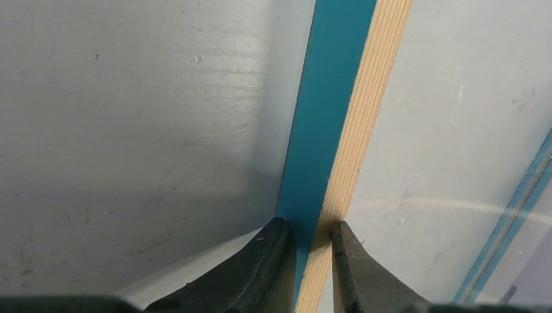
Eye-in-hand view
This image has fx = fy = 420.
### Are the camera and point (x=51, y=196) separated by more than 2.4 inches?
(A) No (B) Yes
(B) Yes

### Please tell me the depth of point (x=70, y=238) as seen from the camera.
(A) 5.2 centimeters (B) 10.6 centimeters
(B) 10.6 centimeters

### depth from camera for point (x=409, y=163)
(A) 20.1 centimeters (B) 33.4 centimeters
(A) 20.1 centimeters

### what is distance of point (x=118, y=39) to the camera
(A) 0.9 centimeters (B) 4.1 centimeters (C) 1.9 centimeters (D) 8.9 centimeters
(D) 8.9 centimeters

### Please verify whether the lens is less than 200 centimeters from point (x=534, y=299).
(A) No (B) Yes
(B) Yes

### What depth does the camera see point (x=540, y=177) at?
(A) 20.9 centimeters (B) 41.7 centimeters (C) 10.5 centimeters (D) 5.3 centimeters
(B) 41.7 centimeters

